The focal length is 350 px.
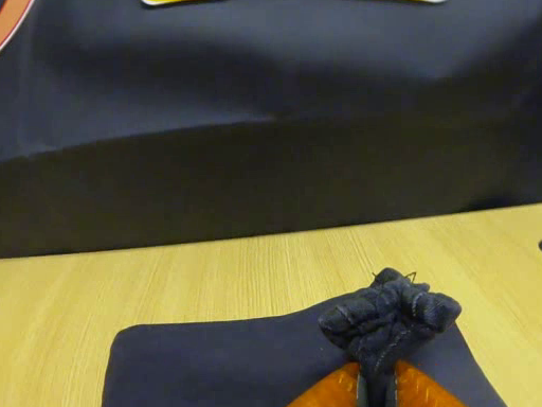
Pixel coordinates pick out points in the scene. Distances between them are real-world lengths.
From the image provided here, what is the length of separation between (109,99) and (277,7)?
0.794ft

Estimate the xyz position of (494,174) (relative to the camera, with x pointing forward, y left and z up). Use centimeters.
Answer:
(49.3, -38.3, 6.6)

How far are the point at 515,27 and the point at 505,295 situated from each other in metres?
0.46

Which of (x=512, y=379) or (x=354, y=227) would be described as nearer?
(x=512, y=379)

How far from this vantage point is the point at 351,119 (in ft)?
1.42

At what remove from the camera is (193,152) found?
44.9cm

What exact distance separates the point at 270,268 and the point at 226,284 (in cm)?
6.6

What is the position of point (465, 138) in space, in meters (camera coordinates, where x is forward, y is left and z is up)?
(0.458, -0.295, 0.124)

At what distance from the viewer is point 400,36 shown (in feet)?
1.20

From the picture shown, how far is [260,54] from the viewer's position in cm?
37.3

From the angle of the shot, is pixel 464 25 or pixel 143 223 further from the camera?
pixel 143 223

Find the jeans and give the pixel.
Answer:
(203, 392)

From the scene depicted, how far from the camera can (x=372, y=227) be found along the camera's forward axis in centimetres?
51.4

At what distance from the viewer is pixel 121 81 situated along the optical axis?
0.38m

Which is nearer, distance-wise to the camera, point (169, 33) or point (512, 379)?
point (512, 379)

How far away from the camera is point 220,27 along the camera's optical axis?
0.36m

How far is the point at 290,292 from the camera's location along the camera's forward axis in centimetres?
40.7

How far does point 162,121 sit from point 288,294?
0.30 metres
